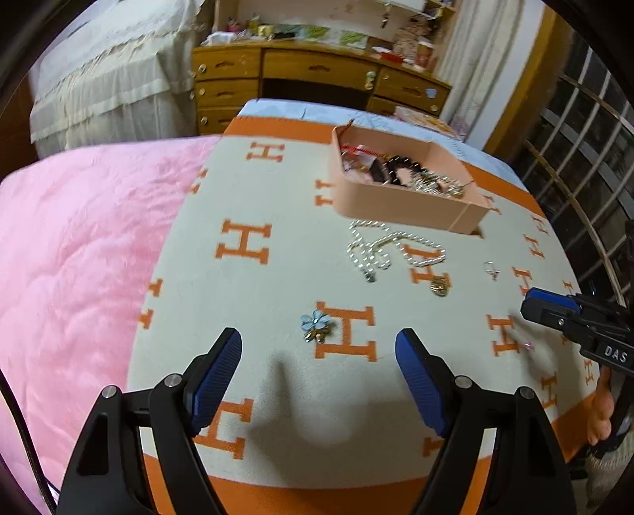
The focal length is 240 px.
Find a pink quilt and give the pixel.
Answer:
(79, 258)

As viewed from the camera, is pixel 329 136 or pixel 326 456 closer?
pixel 326 456

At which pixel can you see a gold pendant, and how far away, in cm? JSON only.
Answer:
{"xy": [440, 285], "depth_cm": 20.9}

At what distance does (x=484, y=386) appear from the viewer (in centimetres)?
16.0

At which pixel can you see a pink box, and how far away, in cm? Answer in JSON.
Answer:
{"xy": [396, 200], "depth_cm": 21.7}

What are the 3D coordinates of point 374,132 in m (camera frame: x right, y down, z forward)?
(0.076, -0.177, 0.275)

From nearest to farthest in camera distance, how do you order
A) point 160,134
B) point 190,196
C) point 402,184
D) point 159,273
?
1. point 159,273
2. point 190,196
3. point 402,184
4. point 160,134

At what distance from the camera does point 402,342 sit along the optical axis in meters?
0.107

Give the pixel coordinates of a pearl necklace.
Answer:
(379, 245)

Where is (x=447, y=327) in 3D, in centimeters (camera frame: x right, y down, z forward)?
(11.6, 5.1, 18.8)

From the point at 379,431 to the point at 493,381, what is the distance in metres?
0.124

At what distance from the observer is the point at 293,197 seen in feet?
0.799

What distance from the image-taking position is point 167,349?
148 mm

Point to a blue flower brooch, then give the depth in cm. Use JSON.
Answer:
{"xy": [316, 324], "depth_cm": 16.2}

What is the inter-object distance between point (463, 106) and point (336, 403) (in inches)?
49.28

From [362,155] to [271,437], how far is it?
0.284m

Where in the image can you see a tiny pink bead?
(529, 346)

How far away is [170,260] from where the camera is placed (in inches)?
7.31

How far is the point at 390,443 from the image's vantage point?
5.25 inches

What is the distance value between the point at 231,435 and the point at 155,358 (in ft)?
0.254

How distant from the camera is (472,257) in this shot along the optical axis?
0.780 feet

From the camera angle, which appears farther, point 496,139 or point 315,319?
point 496,139

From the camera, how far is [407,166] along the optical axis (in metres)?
0.304
